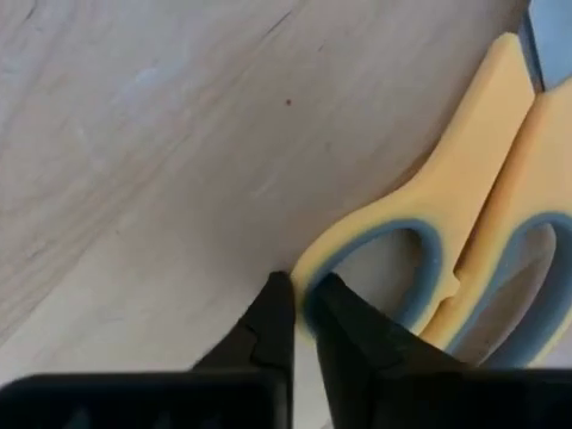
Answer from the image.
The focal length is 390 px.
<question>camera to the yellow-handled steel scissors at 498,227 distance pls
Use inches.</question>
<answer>Estimated at 3.7 in.</answer>
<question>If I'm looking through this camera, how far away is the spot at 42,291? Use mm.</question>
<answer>Around 92 mm.</answer>
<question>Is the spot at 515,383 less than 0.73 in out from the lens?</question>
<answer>No.</answer>
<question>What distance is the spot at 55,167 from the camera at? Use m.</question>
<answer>It's 0.083 m away.</answer>
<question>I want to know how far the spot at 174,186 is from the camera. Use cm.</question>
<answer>The spot at 174,186 sits about 8.6 cm away.</answer>
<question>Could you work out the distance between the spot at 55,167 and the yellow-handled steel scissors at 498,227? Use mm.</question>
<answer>Roughly 104 mm.</answer>
